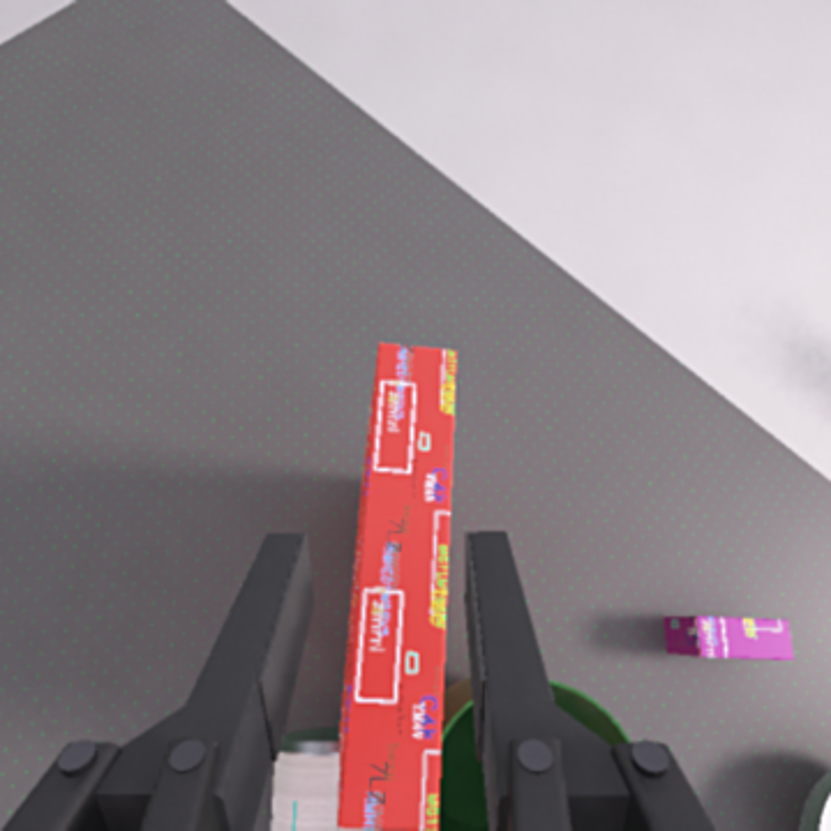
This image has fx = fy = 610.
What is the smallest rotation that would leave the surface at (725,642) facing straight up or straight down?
0°
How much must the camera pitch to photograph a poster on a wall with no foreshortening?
70°
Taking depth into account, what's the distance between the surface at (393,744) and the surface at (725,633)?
25.8 cm
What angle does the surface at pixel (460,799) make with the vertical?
90°
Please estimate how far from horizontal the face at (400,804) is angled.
0°
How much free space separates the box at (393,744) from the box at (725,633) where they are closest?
16.7 cm
